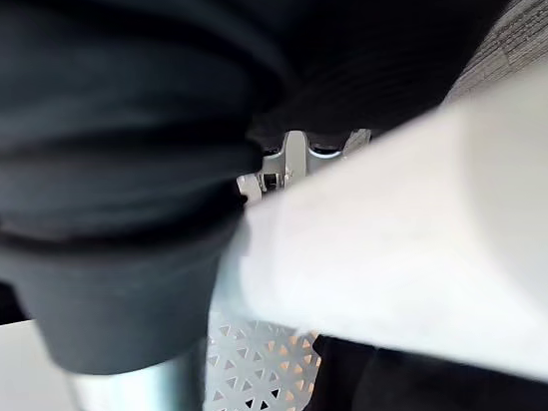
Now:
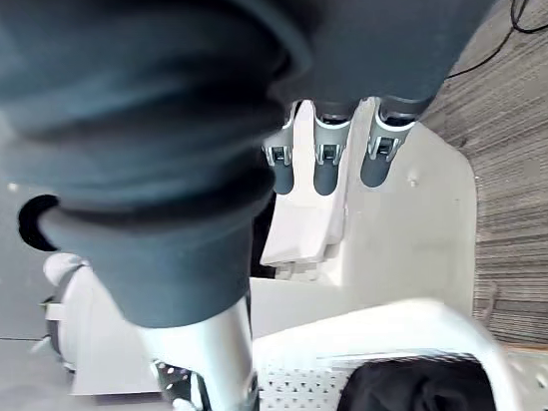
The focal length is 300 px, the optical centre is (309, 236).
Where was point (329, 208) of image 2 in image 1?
hidden
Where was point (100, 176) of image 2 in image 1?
moved
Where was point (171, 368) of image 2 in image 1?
on the gripper
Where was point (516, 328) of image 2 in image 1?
hidden
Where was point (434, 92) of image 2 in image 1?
on the gripper
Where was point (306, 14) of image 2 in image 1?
on the gripper
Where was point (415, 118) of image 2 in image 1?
on the gripper
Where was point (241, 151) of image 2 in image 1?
on the gripper
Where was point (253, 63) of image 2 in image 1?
on the gripper
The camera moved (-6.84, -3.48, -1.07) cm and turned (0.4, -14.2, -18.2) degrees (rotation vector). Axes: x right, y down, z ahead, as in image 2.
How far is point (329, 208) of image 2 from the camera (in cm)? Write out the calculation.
In image 1: hidden, so can't triangulate
Depth: about 53.6 cm
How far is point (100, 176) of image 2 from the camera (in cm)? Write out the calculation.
In image 1: it moved, so can't triangulate
Depth: about 4.6 cm
